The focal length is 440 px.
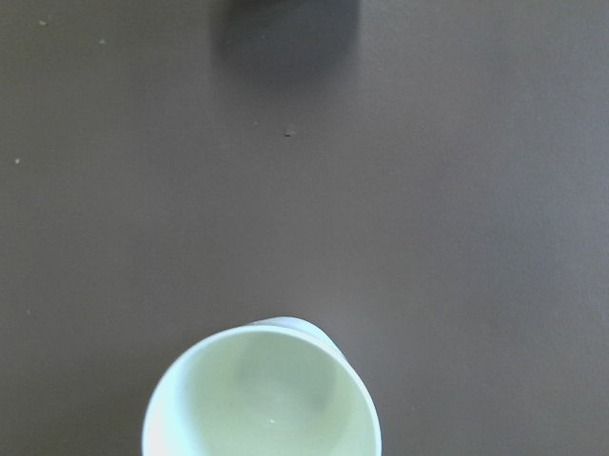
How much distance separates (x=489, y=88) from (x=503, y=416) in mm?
165

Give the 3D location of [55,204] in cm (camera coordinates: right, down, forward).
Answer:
(-13.4, -1.2, 23.5)

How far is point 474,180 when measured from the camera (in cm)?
22.2

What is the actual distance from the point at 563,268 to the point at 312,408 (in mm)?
142

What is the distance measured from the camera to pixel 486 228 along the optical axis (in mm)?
221

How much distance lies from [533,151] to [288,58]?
5.26 inches

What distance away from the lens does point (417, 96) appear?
0.226 meters

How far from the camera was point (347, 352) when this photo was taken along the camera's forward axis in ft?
0.732

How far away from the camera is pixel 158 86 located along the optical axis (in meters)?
0.234

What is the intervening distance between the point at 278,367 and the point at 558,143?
0.588 feet

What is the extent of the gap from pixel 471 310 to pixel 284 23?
17.7cm

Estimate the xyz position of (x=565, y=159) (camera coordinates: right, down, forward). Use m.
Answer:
(0.130, -0.034, 0.220)

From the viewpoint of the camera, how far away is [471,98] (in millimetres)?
224

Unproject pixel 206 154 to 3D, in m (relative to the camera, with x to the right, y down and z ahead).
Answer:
(-0.052, -0.038, 0.231)

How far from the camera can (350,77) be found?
22.8 cm

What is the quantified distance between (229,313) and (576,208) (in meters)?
0.182

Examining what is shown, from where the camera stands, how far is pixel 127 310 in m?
0.230

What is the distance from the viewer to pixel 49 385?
23.1cm
